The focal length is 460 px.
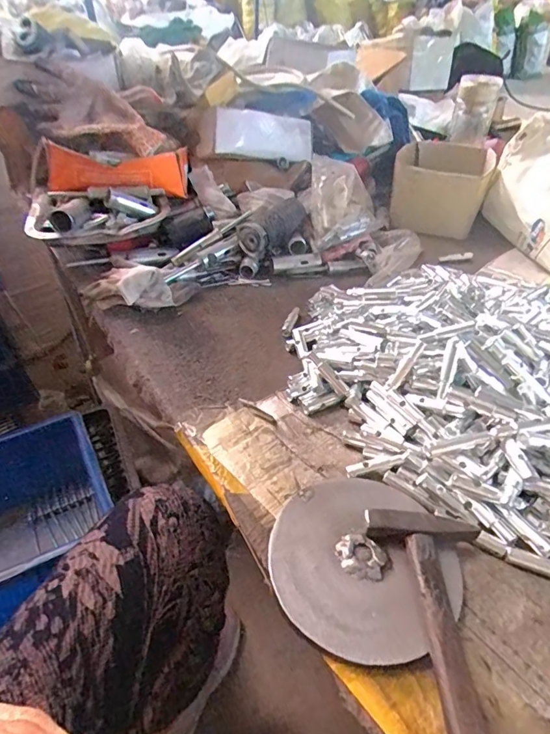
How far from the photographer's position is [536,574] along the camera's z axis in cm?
31.5

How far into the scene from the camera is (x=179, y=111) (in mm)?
738

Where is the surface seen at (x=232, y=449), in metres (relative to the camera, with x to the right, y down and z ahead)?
(-0.036, 0.070, 0.391)

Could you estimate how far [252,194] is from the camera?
0.697 m

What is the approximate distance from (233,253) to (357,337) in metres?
0.253

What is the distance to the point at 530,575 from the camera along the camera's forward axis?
0.315m

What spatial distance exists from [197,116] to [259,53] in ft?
0.996

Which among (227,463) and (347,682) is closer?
(347,682)

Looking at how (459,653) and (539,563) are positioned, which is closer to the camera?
(459,653)

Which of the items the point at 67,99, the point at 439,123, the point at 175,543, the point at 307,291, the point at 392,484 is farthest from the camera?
the point at 439,123

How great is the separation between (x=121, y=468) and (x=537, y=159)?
2.637 ft

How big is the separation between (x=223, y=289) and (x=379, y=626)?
44.0 centimetres

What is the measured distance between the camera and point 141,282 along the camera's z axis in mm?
531

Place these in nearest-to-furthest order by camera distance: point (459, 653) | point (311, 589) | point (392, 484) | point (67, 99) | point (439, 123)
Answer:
point (459, 653) < point (311, 589) < point (392, 484) < point (67, 99) < point (439, 123)

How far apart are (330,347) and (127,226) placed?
1.123 feet

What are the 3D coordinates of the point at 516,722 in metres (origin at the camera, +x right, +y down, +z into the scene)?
(0.131, 0.192, 0.249)

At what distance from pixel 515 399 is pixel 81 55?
824mm

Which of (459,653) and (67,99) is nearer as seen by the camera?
(459,653)

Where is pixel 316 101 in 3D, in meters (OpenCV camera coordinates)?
(0.067, -0.421, 0.731)

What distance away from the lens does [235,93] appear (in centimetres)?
72.6

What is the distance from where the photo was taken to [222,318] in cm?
55.6

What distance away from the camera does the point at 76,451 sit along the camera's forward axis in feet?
2.318

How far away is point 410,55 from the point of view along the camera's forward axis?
1.026 meters
